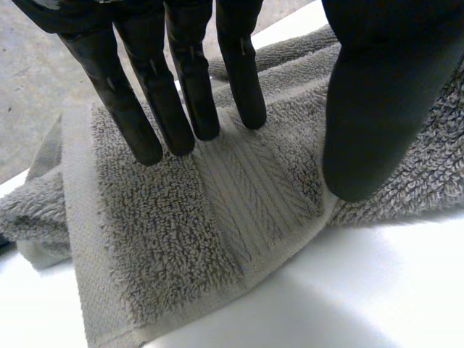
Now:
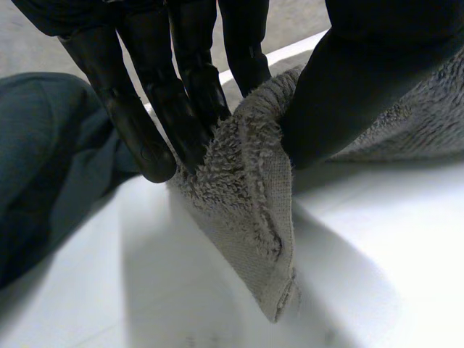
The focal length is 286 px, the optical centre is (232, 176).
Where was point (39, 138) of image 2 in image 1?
out of view
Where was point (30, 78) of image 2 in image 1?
out of view
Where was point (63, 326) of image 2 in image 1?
out of view
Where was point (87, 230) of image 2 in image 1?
out of view
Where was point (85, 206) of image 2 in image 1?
out of view
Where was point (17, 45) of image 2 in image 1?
out of view
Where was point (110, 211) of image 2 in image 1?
out of view
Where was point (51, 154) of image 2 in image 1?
out of view
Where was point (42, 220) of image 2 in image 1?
out of view
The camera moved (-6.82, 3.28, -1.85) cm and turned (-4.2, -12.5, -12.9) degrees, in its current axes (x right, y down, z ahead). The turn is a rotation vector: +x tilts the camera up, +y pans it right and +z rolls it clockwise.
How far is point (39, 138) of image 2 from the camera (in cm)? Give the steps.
In image 1: out of view, so can't triangulate
Estimated depth ≈ 18.4 cm
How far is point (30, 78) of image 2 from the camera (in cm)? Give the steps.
In image 1: out of view, so can't triangulate
Estimated depth ≈ 22.5 cm
